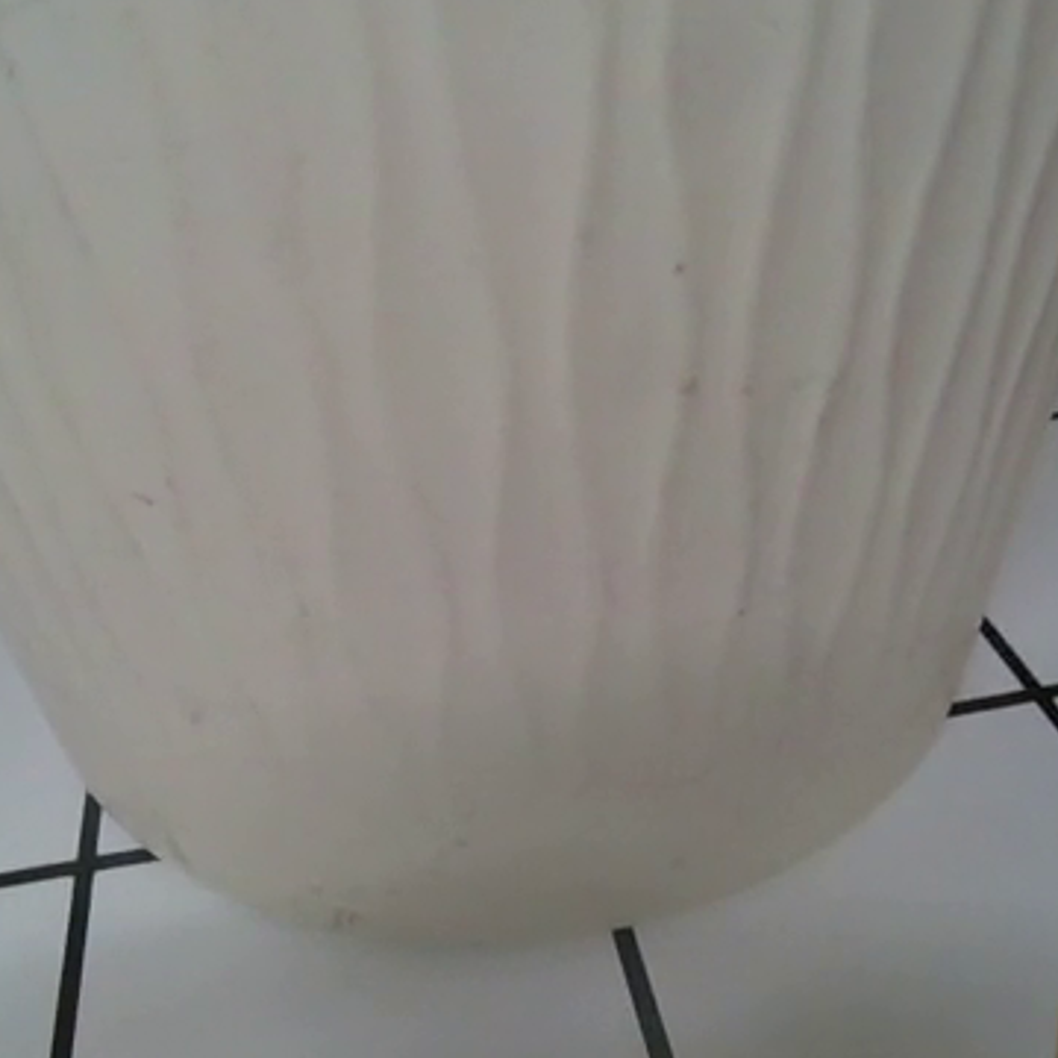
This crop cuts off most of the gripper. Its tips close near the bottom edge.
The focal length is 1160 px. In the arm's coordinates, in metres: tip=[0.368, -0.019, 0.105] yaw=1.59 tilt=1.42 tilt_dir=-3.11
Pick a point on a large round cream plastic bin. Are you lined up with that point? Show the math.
Large round cream plastic bin: at (468, 365)
Where the gripper would land if lowered straight down: below the picture
Gap right in the picture ≈ 0.001 m
Gap up in the picture ≈ 0.064 m
Picture right, in the arm's axes = (cos(yaw), sin(yaw)) = (cos(1.59), sin(1.59)) = (-0.019, 1.000)
Picture up, in the arm's axes = (-sin(yaw), cos(yaw)) = (-1.000, -0.019)
Move = gap right × picture right + gap up × picture up = 0.001 × (-0.019, 1.000) + 0.064 × (-1.000, -0.019) = (-0.064, 0.000) m
Goal = tip + move = (0.368, -0.019) + (-0.064, 0.000) = (0.304, -0.019) m
Length of the move = √((-0.064)² + 0.000²) = 0.064 m
Lined up (within 0.02 m)? 0.064 ≥ 0.02, so no
